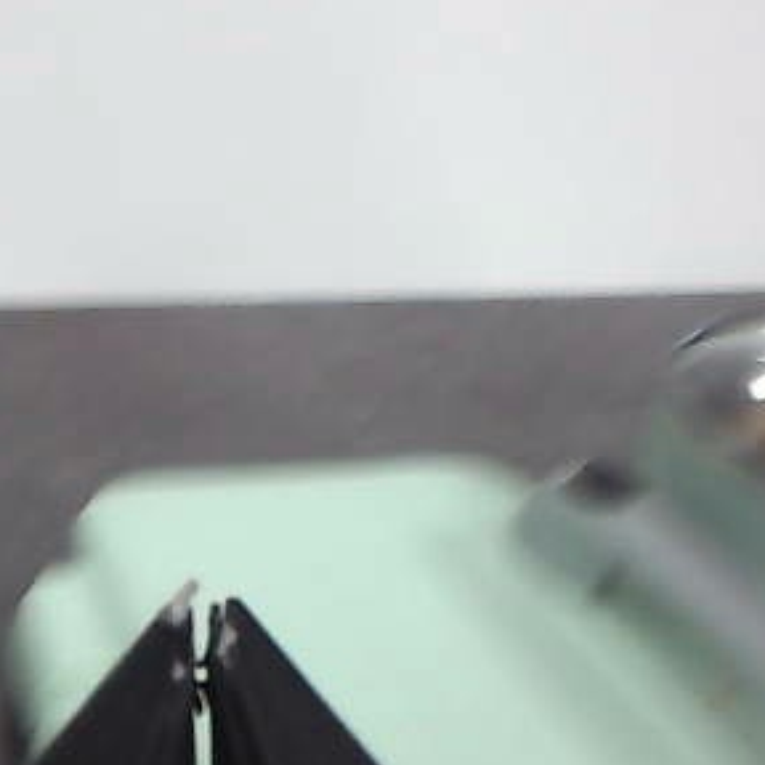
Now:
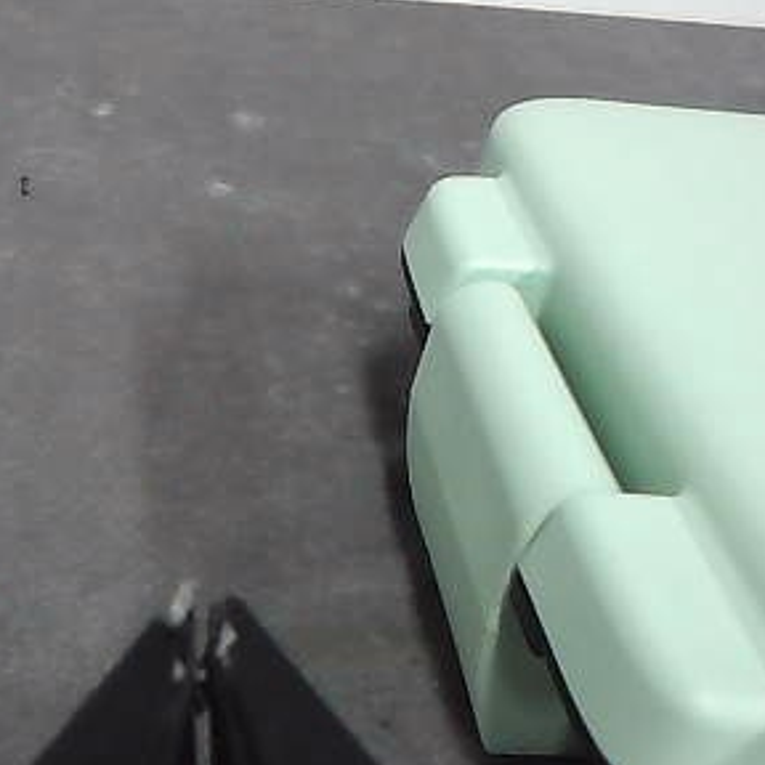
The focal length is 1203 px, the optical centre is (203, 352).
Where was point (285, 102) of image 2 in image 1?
out of view
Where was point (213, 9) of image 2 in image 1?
out of view
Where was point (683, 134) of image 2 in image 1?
[230, 505]
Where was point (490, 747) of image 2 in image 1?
out of view
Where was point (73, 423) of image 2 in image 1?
out of view
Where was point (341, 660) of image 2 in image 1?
out of view
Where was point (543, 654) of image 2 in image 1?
out of view
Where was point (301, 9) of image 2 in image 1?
out of view
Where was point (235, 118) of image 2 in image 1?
out of view
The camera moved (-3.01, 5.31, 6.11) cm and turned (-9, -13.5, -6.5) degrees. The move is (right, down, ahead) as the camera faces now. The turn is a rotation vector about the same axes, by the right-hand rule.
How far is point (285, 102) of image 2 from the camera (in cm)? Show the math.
In image 1: out of view, so can't triangulate
Depth by eye ~ 54.8 cm
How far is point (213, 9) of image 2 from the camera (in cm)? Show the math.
In image 1: out of view, so can't triangulate
Depth by eye ~ 64.8 cm
